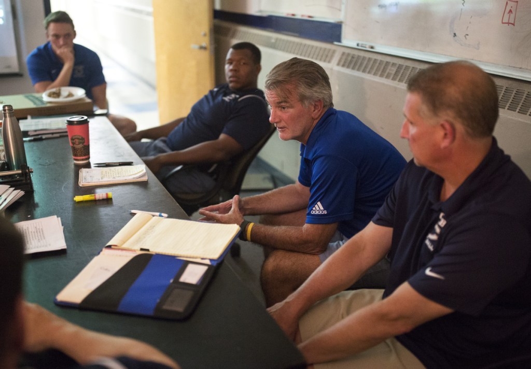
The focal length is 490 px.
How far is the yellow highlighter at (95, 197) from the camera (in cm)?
174.0
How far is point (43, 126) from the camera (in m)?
2.658
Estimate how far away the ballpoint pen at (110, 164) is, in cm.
211.5
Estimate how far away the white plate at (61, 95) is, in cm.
315.2
